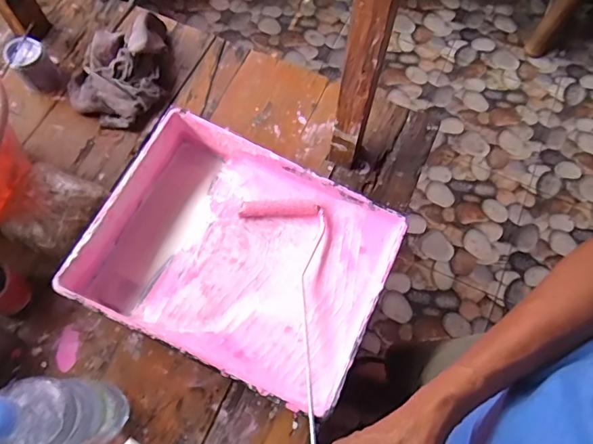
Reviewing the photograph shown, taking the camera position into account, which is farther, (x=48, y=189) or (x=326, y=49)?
(x=326, y=49)

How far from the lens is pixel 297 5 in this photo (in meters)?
1.866

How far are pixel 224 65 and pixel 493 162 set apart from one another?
1.122 meters

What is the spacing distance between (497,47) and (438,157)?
1.920 ft

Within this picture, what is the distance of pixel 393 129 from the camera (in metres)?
0.743

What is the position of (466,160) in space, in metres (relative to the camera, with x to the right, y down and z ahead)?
(0.580, -0.209, 1.592)

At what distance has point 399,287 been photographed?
1.423 metres

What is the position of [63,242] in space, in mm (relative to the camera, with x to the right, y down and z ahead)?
(-293, 26, 590)

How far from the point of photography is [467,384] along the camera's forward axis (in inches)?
13.27

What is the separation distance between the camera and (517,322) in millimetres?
357

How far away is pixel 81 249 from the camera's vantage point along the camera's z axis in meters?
0.566

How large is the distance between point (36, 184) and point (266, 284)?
32.3cm

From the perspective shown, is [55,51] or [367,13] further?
[55,51]

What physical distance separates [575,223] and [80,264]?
151.6cm

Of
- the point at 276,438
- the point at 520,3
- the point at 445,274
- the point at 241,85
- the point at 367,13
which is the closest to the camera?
the point at 367,13

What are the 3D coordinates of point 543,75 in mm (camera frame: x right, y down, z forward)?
(939, -558, 1778)

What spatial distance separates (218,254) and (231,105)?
0.874ft

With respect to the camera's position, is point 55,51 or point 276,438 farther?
point 55,51

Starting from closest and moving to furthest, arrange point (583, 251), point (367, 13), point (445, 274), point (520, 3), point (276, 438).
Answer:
point (583, 251)
point (367, 13)
point (276, 438)
point (445, 274)
point (520, 3)

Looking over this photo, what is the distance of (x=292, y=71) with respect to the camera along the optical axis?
76.5cm

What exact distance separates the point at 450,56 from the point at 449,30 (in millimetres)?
133

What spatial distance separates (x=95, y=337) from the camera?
0.606m

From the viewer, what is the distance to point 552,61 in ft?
5.904
